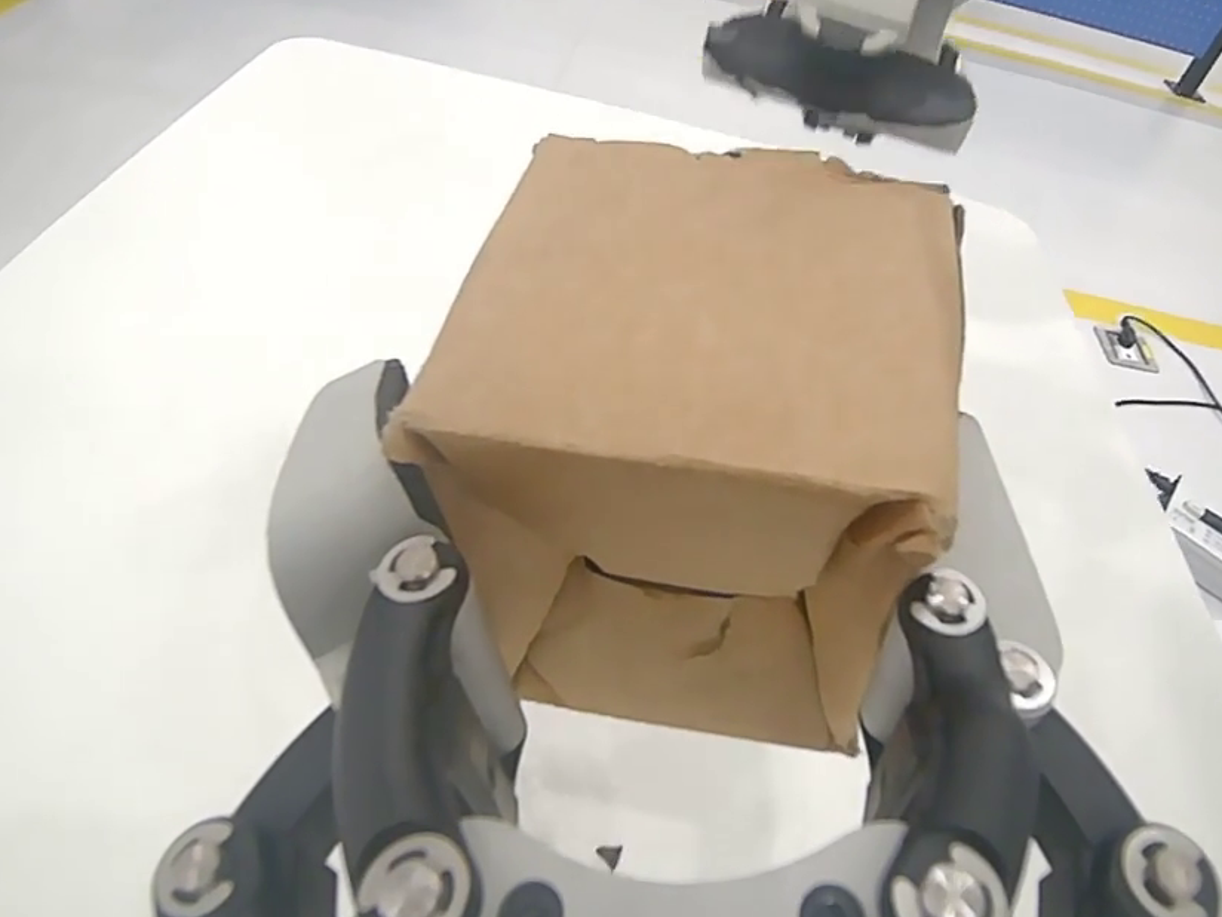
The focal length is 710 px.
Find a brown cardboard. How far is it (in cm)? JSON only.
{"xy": [679, 408], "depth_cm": 8.8}
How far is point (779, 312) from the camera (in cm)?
10.2
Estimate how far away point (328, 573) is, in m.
0.089
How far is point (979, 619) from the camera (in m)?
0.085
